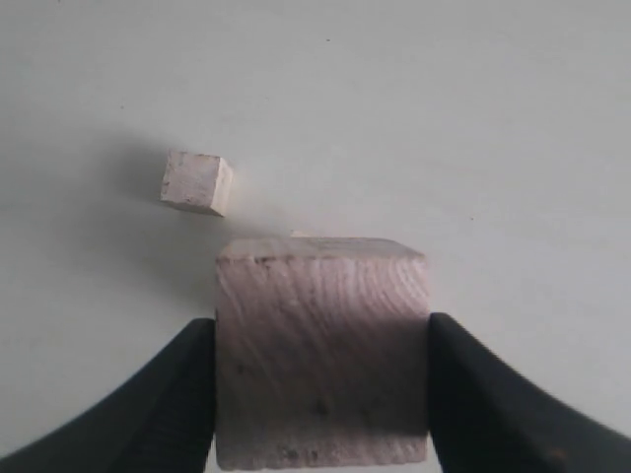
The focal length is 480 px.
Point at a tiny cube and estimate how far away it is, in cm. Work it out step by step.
Pixel: (198, 179)
Endpoints: (164, 177), (229, 188)
Span in pixels = √((229 - 164)² + (188 - 177)²) = 66 px
Actual span ≈ 5.0 cm
Distance from the camera = focal length · actual span / span in pixels = 480 · 5.0 / 66 = 36.4 cm
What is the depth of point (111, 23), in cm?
42.6
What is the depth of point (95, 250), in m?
0.39
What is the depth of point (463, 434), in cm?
9.0
